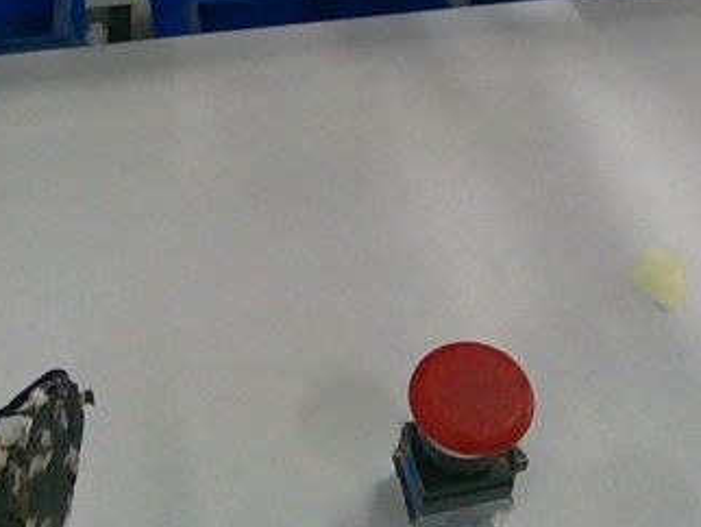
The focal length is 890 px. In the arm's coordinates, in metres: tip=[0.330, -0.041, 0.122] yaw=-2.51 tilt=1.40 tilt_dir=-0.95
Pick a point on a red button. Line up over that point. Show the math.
Red button: at (469, 434)
Going straight down, the gripper lands: below the image
Error right in the image ≈ 0.023 m
Error up in the image ≈ 0.086 m
Image right, in the arm's axes = (cos(yaw), sin(yaw)) = (cos(-2.51), sin(-2.51)) = (-0.807, -0.590)
Image up, in the arm's axes = (-sin(yaw), cos(yaw)) = (0.590, -0.807)
Move = error right × image right + error up × image up = 0.023 × (-0.807, -0.590) + 0.086 × (0.590, -0.807) = (0.032, -0.083) m
Goal = tip + move = (0.330, -0.041) + (0.032, -0.083) = (0.362, -0.124) m
Distance to move = √(0.032² + (-0.083)²) = 0.089 m
Lined up already (within 0.02 m)? 0.089 ≥ 0.02, so no
